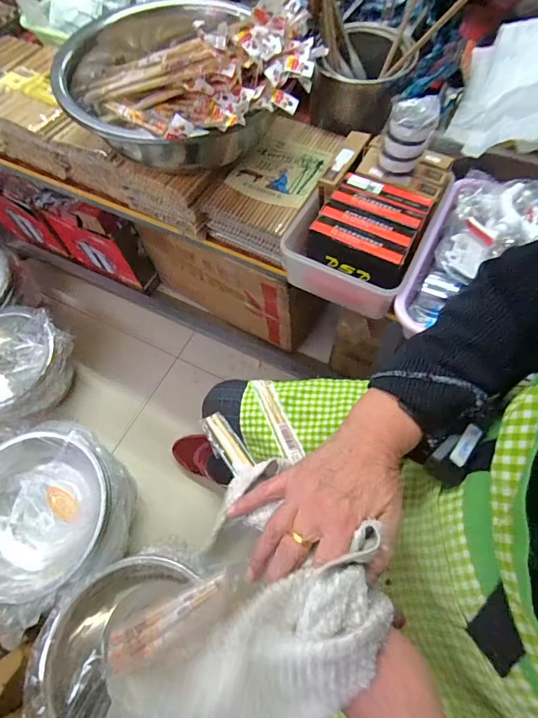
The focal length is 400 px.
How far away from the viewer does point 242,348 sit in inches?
39.88

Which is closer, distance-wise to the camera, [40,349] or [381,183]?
[381,183]

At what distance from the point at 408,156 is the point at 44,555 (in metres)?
0.957

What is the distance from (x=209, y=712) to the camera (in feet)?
0.779

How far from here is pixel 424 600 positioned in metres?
0.331

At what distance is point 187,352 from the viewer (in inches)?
43.12

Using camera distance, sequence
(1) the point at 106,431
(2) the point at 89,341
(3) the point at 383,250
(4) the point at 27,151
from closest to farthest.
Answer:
(3) the point at 383,250 < (4) the point at 27,151 < (1) the point at 106,431 < (2) the point at 89,341

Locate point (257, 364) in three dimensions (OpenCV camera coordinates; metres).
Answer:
(-0.029, 0.012, 1.066)

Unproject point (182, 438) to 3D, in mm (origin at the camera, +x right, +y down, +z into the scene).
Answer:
(-209, 191, 988)

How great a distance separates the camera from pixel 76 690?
25.84 inches

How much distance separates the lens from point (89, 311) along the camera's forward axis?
118.8 centimetres

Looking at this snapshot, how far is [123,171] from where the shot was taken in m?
0.631

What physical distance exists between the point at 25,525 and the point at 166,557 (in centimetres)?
37.0

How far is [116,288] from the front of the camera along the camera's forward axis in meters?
1.116

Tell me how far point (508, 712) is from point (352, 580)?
134mm

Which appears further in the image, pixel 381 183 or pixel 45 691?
pixel 45 691

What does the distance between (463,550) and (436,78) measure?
693 millimetres

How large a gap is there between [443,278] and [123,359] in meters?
0.875

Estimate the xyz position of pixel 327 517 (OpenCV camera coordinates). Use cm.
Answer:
(4.4, 11.9, 30.3)

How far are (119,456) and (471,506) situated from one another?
0.875 meters

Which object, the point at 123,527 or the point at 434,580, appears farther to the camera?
the point at 123,527

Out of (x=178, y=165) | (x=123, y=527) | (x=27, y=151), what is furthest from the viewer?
(x=123, y=527)

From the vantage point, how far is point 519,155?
1.989 ft
